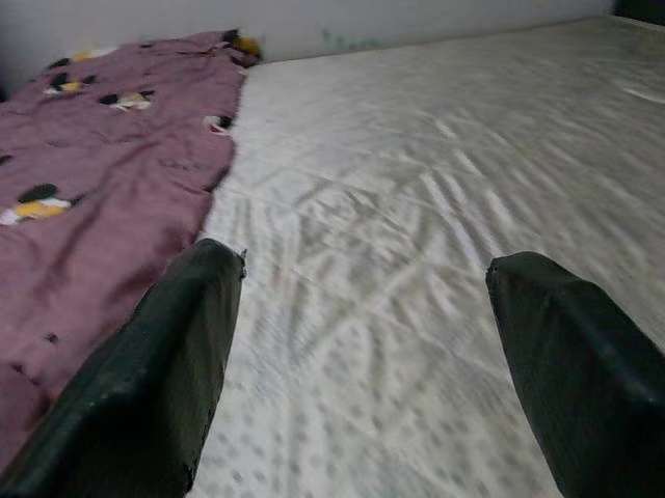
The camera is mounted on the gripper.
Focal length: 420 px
The depth at the spot at pixel 595,273 is 419 mm.
Between the spot at pixel 338,108 and the spot at pixel 552,265, the more distant from the lens is the spot at pixel 338,108.
Measured from the camera, the spot at pixel 237,260 is 103 mm away.
